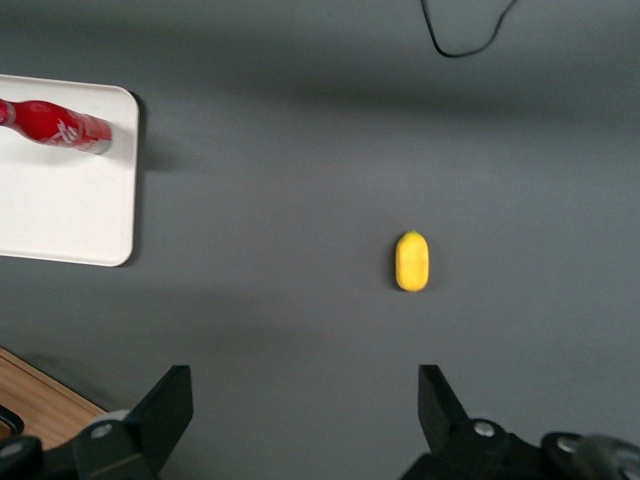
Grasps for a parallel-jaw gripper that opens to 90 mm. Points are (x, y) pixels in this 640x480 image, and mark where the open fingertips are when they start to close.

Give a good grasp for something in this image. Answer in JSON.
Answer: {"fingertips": [[387, 260], [430, 259]]}

